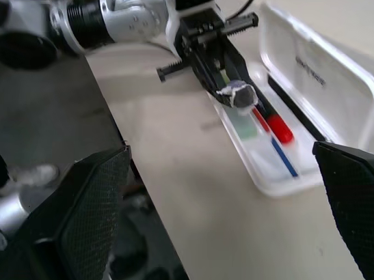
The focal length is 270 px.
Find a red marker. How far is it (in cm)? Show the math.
Position in the image: (277, 127)
Endpoints: (271, 115), (289, 143)
Apparent size = √((289 − 271)² + (143 − 115)²) = 33 px
Real size ≈ 3.7 cm
Depth = focal length × real size ÷ apparent size = 270 × 3.7 ÷ 33 = 30.3 cm
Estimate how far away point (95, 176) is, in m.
0.072
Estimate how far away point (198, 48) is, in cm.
26.8
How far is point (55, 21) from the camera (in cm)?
30.0
